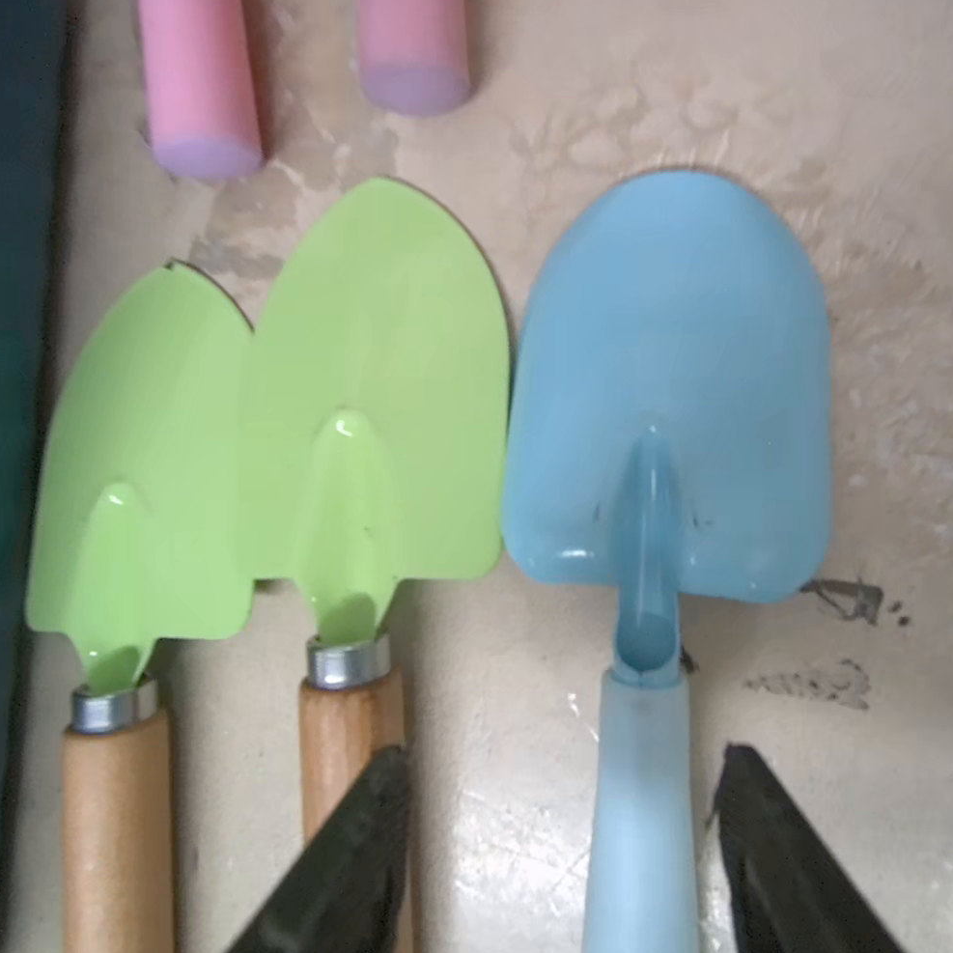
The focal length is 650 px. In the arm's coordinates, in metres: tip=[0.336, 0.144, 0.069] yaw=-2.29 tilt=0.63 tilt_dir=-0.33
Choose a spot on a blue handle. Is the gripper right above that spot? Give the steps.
Blue handle: at (638, 854)
Going straight down, the gripper lands at: (614, 727)
Gap right in the image: about 0.003 m
Gap up in the image: about -0.022 m
Image right, in the arm's axes = (cos(yaw), sin(yaw)) = (cos(-2.29), sin(-2.29)) = (-0.659, -0.752)
Image up, in the arm's axes = (-sin(yaw), cos(yaw)) = (0.752, -0.659)
Move = gap right * image right + gap up * image up = 0.003 * (-0.659, -0.752) + (-0.022) * (0.752, -0.659) = (-0.019, 0.012) m
Target = tip + move = (0.336, 0.144) + (-0.019, 0.012) = (0.317, 0.156) m
Length of the move = sqrt((-0.019)^2 + 0.012^2) = 0.022 m
Lined up (within 0.02 m)? 0.022 >= 0.02, so no
